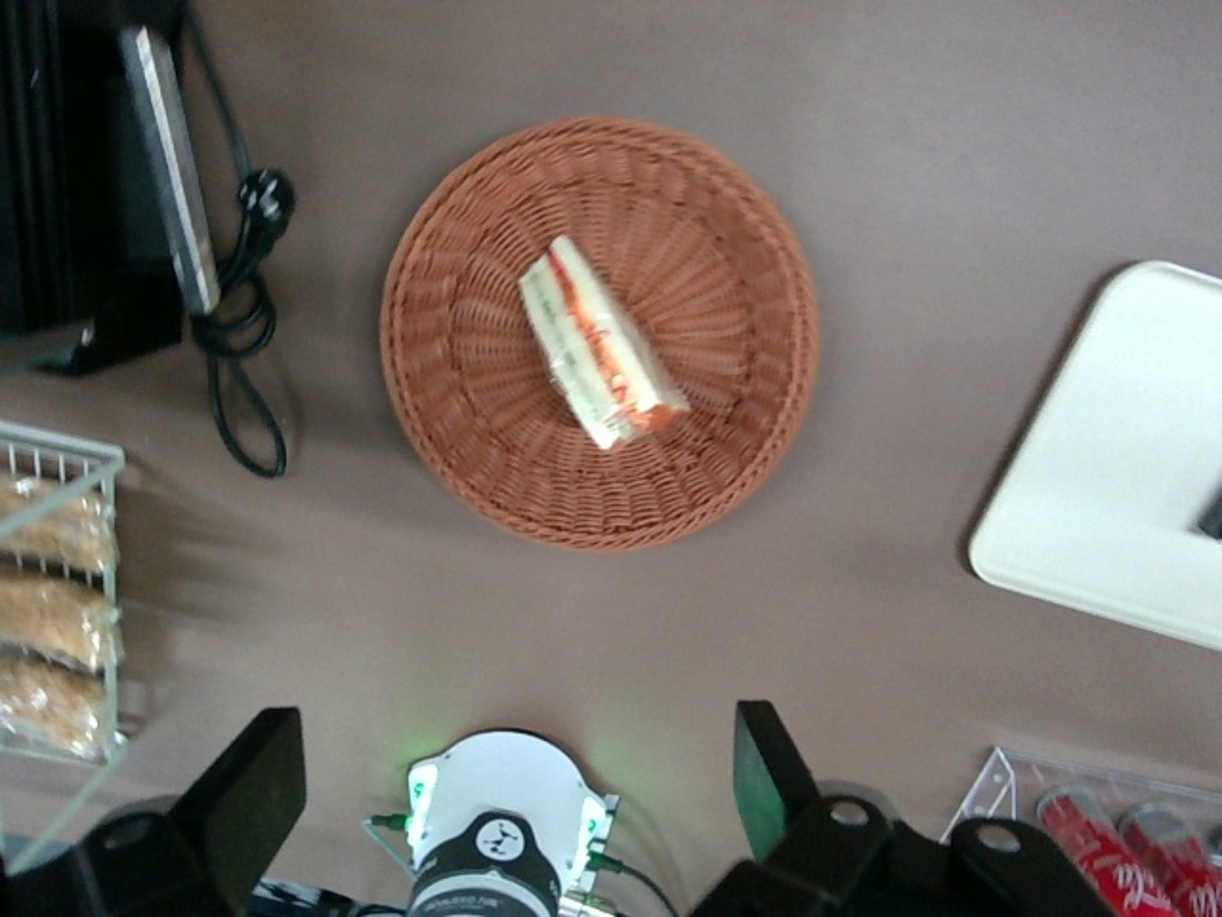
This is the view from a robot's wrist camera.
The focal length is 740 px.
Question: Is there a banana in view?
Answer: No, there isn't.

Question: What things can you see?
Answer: A wicker basket holding a wrapped sandwich, a black cable with a plug, a wire rack of wrapped bread, a white tray-like object, red cans in a clear holder, a white and black device, and black gripper fingers.

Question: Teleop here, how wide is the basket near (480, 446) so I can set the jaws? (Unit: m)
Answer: 0.291 metres.

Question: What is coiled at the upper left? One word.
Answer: Cable

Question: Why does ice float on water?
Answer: Ice floats because it is less dense than liquid water.

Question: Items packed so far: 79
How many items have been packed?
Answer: 79 items

